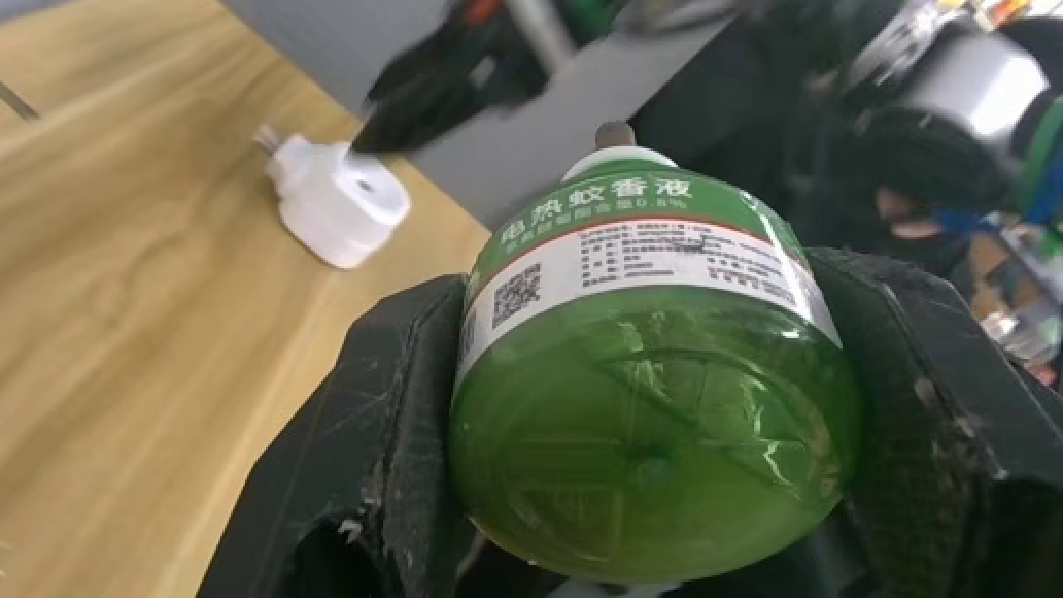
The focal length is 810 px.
Prompt: Determine whether the green bottle @ 654,409 is narrower than 0.08 m.
Options: No | Yes
Response: Yes

